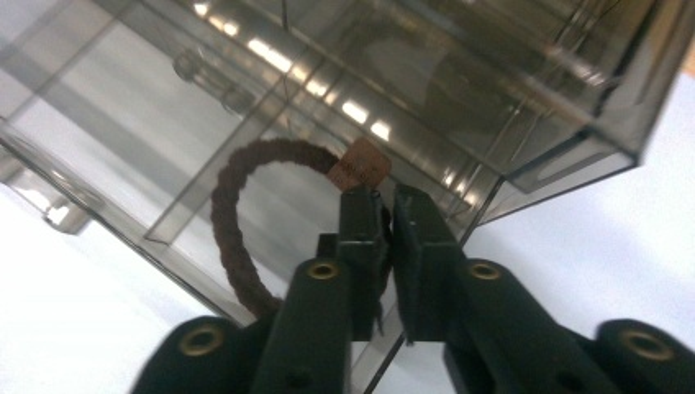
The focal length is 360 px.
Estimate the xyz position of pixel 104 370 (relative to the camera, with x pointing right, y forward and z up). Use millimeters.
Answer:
(-93, 135, -66)

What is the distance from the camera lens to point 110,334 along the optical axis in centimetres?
13.9

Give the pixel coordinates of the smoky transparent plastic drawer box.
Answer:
(492, 99)

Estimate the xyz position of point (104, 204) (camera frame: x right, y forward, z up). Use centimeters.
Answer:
(-10.3, 15.1, -0.3)

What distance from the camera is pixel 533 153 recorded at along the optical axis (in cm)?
8.0

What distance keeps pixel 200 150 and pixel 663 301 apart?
0.225 meters

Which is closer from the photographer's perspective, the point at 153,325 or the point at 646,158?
the point at 153,325

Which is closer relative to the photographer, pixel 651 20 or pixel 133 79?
pixel 651 20

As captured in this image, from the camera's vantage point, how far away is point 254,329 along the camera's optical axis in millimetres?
64

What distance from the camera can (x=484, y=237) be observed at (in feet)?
0.539

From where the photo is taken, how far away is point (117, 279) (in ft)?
0.472

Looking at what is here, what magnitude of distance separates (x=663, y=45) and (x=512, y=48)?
0.033 meters

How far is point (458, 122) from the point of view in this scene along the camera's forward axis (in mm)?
89

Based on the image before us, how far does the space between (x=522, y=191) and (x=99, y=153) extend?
168 millimetres

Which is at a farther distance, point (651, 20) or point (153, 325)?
point (153, 325)

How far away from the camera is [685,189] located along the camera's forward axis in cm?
18.2

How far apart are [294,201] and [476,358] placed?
111 mm

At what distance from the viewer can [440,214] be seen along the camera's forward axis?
0.085 metres
